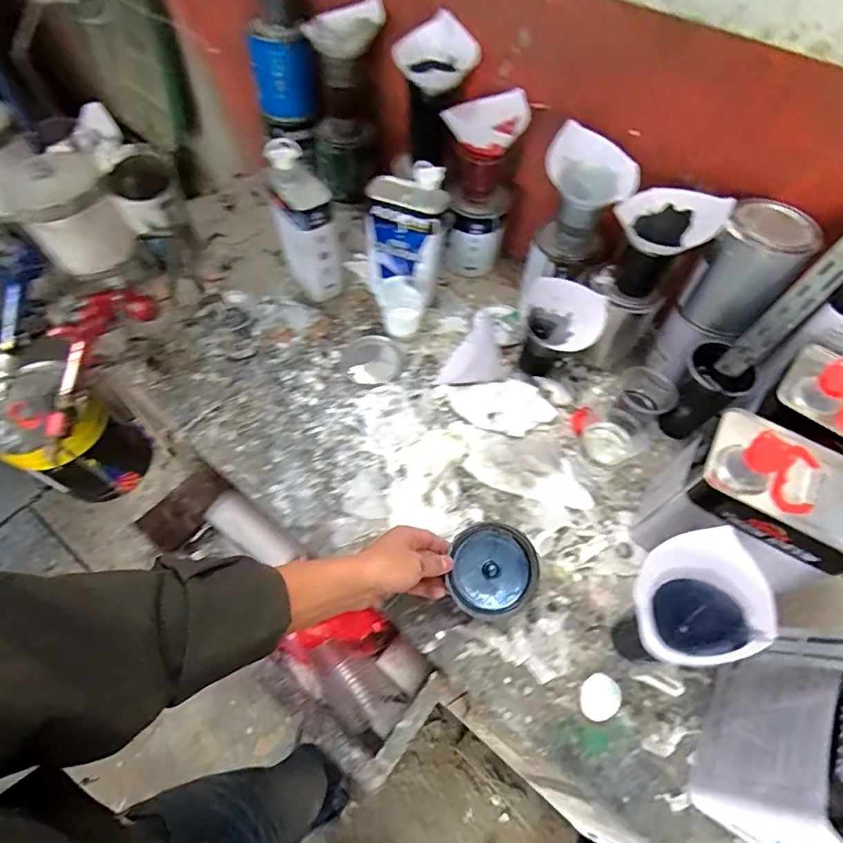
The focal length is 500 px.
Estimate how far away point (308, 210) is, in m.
0.751
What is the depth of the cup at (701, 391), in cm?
69.5
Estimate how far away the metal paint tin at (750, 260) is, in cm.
65.2
